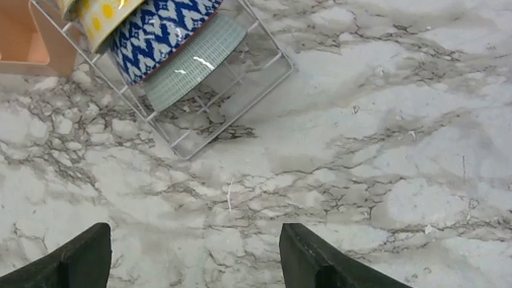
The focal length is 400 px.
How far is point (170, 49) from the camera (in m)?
0.308
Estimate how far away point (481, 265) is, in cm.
34.5
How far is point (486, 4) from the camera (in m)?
0.373
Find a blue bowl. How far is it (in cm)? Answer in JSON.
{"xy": [178, 8], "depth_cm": 30.5}
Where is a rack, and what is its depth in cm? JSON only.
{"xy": [260, 64], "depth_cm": 44.0}
